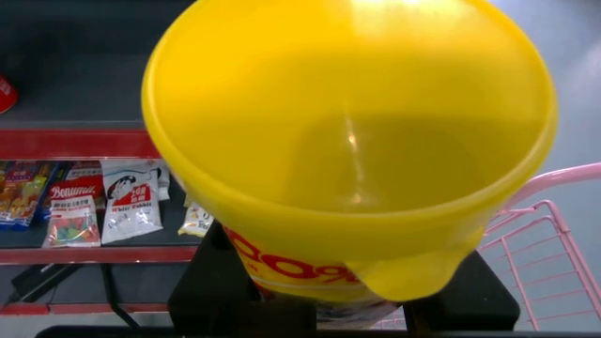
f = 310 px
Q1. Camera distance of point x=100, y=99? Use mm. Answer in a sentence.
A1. In this image, the depth of point x=100, y=99 is roughly 377mm.

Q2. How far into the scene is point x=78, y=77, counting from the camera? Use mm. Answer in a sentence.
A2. In this image, the depth of point x=78, y=77 is roughly 403mm.

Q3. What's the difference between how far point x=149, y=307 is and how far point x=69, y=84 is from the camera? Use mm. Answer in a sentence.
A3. In this image, point x=149, y=307 is behind point x=69, y=84 by roughly 623mm.

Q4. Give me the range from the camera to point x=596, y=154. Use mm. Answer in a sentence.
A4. From the lens, point x=596, y=154 is about 1550mm away.

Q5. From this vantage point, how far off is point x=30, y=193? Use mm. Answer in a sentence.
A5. Looking through the camera, point x=30, y=193 is about 736mm away.

